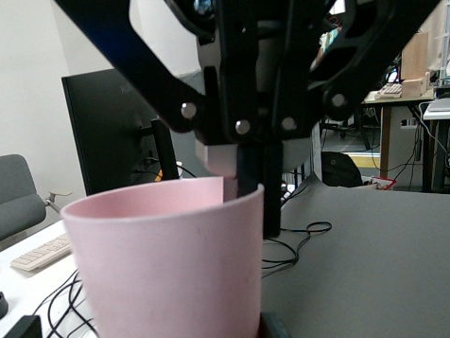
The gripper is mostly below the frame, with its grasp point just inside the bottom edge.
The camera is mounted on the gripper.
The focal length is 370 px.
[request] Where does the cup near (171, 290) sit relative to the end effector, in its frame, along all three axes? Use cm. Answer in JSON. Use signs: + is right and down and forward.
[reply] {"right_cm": 1.0, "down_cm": -3.9, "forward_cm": -5.0}
